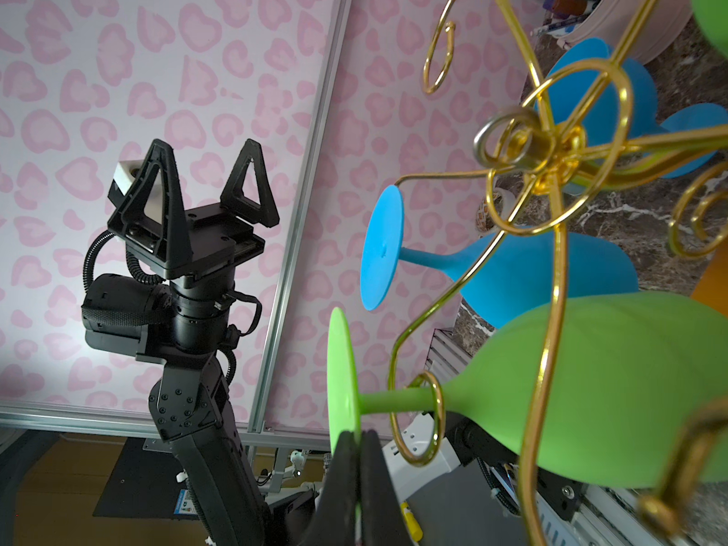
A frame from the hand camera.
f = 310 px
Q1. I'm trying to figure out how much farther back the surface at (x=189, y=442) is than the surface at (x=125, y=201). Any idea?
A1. 0.088 m

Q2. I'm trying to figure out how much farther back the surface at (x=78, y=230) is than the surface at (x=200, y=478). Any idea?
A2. 0.241 m

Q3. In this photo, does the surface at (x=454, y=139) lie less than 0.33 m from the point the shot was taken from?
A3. no

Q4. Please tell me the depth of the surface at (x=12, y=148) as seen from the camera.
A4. 0.512 m

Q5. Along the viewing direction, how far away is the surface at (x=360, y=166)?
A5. 0.656 m

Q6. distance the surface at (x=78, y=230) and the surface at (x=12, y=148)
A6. 0.155 m

